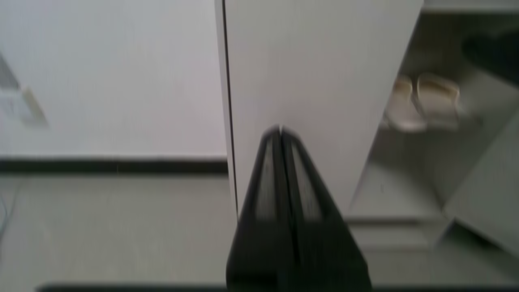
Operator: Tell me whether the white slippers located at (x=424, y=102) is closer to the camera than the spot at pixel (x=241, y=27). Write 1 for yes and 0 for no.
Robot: 0
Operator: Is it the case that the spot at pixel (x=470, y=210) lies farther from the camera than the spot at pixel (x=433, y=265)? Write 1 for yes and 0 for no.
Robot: 0
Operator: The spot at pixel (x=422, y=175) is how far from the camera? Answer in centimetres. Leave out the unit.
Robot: 74.6
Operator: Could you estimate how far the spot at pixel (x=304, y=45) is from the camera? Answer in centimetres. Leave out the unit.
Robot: 37.3
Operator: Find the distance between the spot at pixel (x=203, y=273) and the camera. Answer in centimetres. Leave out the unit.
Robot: 69.4
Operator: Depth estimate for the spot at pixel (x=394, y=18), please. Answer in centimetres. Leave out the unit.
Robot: 35.6
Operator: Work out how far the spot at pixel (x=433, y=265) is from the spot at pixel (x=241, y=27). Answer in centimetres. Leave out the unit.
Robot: 78.2
